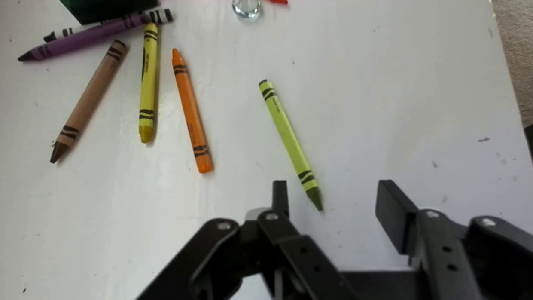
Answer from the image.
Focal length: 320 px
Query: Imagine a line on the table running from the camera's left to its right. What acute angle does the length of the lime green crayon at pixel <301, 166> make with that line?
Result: About 69 deg
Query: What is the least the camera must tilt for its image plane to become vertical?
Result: About 72 deg
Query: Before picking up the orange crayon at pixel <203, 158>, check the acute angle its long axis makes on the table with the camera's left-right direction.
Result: About 73 deg
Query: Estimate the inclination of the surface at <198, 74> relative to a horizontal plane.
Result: About 0 deg
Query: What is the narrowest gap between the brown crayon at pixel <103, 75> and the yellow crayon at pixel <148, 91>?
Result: About 0.014 metres
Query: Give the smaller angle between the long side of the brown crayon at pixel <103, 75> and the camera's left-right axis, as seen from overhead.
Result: About 70 deg
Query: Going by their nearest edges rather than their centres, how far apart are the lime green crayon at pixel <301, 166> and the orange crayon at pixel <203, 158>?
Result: About 0.043 metres
